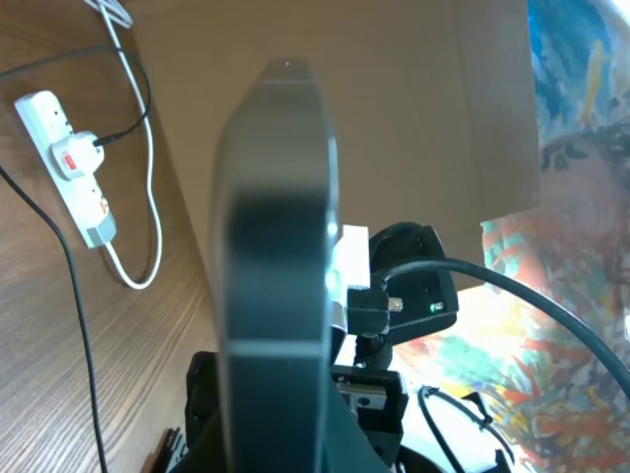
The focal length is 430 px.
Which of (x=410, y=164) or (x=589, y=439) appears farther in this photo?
(x=589, y=439)

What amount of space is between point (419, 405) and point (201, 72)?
0.77 metres

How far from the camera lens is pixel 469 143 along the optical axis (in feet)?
3.02

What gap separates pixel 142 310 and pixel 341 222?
1.588 feet

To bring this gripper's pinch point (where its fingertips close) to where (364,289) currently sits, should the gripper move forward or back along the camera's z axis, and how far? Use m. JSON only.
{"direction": "forward", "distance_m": 0.062}

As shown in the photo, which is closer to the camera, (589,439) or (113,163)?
(113,163)

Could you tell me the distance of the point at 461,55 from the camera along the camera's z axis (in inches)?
33.87

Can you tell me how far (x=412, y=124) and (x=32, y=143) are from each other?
695mm

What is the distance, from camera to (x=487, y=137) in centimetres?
91.9

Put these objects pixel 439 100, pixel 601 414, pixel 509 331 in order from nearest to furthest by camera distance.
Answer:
pixel 439 100 → pixel 509 331 → pixel 601 414

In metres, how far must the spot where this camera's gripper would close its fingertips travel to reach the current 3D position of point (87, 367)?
0.51

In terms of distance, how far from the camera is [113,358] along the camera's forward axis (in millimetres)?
564

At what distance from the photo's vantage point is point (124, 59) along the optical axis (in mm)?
778

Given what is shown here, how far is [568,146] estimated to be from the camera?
7.571 ft

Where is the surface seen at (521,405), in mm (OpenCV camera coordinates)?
(1308, 1072, 2763)

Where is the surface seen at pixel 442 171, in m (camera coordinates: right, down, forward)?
(0.276, -0.141, 0.943)

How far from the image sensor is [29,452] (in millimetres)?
394

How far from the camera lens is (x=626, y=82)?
7.251 feet

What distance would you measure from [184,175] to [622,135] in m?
2.35

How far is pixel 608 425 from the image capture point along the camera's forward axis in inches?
110.64

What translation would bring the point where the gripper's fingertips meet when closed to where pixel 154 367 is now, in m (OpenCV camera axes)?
(-0.253, 0.177, 0.575)

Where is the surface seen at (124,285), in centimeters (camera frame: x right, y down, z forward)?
(-29.0, 7.5, 62.8)

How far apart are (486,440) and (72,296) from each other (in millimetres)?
482

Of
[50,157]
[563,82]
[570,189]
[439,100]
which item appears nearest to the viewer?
[50,157]

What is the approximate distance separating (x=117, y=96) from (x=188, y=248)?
1.126 ft

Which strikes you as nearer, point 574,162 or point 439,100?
point 439,100

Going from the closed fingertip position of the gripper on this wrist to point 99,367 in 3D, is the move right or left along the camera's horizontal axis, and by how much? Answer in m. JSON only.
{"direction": "left", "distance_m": 0.271}
